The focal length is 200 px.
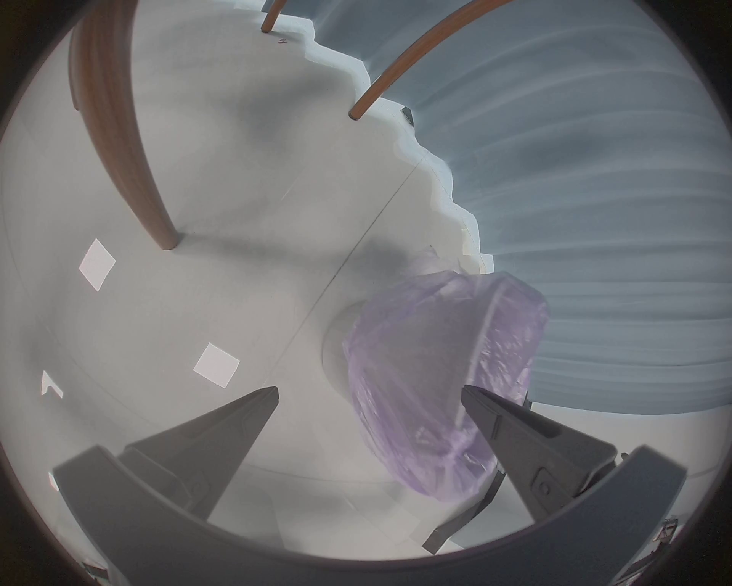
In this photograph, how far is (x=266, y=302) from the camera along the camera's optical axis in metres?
0.264

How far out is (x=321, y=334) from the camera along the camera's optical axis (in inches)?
12.40

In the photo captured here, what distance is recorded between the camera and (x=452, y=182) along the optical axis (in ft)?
1.794

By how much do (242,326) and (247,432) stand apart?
0.215 meters

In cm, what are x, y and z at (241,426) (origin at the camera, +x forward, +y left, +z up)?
(6.1, 4.9, -5.3)

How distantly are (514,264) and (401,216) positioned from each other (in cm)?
51.0

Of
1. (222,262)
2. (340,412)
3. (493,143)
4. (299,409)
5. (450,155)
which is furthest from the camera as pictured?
(450,155)

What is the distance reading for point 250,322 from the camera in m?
0.250

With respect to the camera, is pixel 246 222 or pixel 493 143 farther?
pixel 493 143

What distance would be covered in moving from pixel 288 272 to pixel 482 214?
2.022ft

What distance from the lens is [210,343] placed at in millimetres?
215

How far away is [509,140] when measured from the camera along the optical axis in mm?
348

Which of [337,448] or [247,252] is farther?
[337,448]

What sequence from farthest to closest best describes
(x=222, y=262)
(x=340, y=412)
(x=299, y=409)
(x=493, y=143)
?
1. (x=493, y=143)
2. (x=340, y=412)
3. (x=299, y=409)
4. (x=222, y=262)

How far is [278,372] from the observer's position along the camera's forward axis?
0.269m

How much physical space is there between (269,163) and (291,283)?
0.198 metres

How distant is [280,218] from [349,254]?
13.2 cm

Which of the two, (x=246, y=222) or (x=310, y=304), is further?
(x=310, y=304)

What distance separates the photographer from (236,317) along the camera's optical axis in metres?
0.239

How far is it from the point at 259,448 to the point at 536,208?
83.3cm

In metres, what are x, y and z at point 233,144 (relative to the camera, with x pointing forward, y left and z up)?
(0.222, 0.203, 0.231)

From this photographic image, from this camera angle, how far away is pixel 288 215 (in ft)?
0.931

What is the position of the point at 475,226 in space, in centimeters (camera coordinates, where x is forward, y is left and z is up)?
(63.7, -39.9, 24.2)
